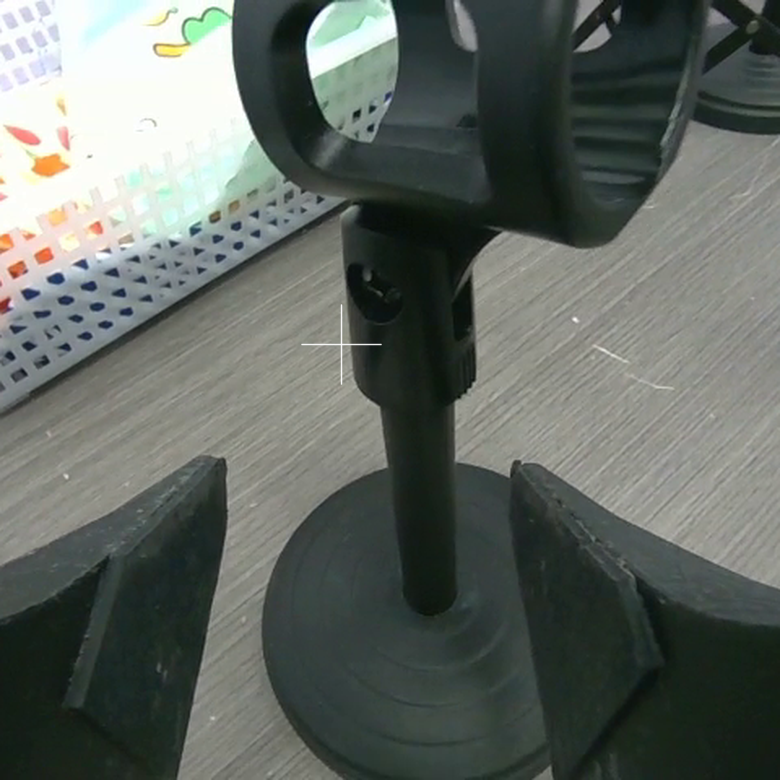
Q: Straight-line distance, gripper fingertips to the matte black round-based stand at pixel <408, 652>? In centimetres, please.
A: 9.0
